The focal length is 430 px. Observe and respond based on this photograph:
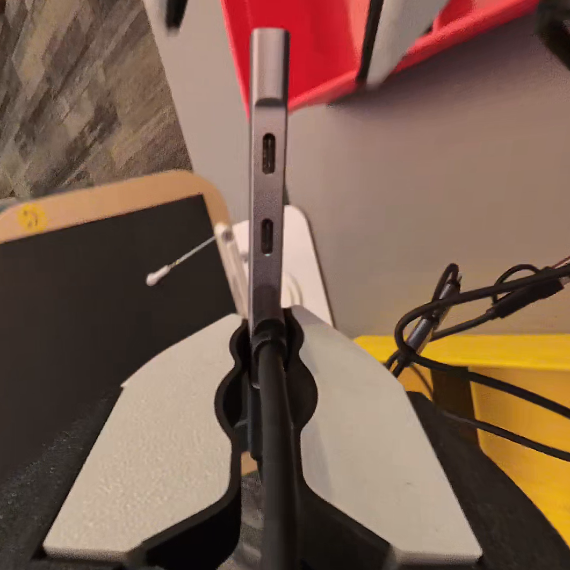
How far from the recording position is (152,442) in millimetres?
76

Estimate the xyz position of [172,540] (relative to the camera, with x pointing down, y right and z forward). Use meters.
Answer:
(0.039, -0.017, 0.060)

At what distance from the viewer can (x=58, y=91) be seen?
2.481 meters

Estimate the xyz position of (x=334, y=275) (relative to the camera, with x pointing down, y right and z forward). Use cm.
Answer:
(-0.4, 6.1, 55.8)

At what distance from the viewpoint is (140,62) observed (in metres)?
1.911

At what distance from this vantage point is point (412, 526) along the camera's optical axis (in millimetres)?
63

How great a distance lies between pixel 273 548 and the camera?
0.056 metres

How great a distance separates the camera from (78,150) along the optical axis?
252.8cm

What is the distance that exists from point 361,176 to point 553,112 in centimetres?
18.0

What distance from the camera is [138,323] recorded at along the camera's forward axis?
1.433 ft

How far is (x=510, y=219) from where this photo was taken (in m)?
0.404

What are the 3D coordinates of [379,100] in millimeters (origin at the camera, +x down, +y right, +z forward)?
(-174, 91, 463)

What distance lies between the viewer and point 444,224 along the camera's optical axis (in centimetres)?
44.6
